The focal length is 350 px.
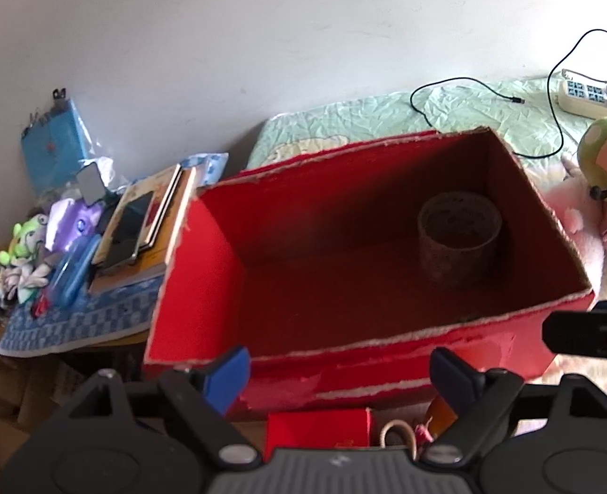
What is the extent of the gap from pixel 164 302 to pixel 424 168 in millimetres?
253

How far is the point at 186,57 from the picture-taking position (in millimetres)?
607

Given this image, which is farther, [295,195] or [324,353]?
[295,195]

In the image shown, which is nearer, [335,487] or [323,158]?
[335,487]

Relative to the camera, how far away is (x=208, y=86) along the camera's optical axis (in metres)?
0.655

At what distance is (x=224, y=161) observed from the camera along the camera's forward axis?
68.3 cm

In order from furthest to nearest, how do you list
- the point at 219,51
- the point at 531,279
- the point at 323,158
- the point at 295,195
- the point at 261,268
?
the point at 219,51, the point at 261,268, the point at 295,195, the point at 323,158, the point at 531,279

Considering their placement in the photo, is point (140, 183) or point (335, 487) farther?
point (140, 183)

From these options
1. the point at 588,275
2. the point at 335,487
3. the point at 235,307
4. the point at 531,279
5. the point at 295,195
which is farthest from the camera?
the point at 235,307

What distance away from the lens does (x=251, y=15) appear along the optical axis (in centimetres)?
54.5

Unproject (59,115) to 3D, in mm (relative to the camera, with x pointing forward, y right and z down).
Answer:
(641, -585, -313)

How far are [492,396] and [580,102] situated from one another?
623mm

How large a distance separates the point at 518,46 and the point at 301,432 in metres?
0.741

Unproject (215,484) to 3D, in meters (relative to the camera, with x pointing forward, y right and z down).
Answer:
(0.051, -0.017, 0.041)

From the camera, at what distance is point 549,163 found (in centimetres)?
39.2

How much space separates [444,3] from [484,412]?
0.676m

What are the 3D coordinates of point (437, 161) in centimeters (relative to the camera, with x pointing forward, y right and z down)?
(30.3, 12.3, -8.1)

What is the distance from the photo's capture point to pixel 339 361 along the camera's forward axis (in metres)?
0.184

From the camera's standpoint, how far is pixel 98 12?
51.2cm

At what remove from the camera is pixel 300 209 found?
35.2cm

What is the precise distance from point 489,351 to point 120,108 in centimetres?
82.4

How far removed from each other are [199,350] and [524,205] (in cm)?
29.0

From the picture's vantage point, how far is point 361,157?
11.97 inches
